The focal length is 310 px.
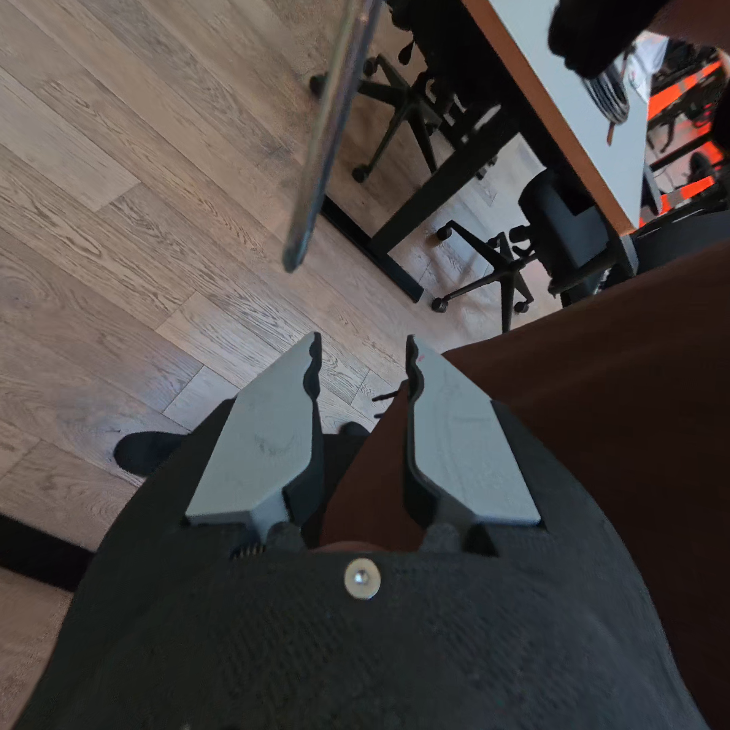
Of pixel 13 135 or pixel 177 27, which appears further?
pixel 177 27

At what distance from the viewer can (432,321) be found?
1.370 m

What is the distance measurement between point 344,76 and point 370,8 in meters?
0.014

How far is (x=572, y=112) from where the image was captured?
2.142 feet

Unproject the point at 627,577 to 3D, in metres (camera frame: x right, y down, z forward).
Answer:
(0.046, 0.037, 0.054)

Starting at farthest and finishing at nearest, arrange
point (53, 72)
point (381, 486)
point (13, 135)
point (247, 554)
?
point (53, 72) → point (13, 135) → point (381, 486) → point (247, 554)

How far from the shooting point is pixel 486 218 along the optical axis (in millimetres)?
1737

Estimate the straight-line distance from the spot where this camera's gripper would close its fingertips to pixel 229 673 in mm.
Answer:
126

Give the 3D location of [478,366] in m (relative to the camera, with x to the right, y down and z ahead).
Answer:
(0.089, 0.001, 0.240)

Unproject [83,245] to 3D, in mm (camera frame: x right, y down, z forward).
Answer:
(-720, -306, 783)

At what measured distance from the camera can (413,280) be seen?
1.319 metres

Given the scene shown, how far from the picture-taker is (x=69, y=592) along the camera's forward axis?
647 mm

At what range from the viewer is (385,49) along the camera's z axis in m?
1.555

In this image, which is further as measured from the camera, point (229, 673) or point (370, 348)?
point (370, 348)

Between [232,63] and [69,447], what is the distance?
1354 mm

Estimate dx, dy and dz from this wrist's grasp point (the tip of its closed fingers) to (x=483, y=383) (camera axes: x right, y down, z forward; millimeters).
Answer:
(86, 28, 69)

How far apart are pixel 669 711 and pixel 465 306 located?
1.566 metres

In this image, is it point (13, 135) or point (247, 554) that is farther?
point (13, 135)

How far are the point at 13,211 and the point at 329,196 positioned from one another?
0.896 metres

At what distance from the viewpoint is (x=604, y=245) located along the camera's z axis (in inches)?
43.19

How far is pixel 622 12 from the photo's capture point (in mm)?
109

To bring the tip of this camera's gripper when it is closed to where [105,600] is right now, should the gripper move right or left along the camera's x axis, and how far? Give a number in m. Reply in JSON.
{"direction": "left", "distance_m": 0.043}

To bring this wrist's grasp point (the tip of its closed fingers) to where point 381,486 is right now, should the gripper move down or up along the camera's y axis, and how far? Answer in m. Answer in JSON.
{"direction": "down", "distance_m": 0.113}

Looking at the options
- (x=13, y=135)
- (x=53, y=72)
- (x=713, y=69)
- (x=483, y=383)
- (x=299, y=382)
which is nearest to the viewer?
(x=299, y=382)

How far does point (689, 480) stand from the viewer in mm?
115

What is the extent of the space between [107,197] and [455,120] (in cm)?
169.5

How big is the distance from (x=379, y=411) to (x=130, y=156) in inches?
43.06
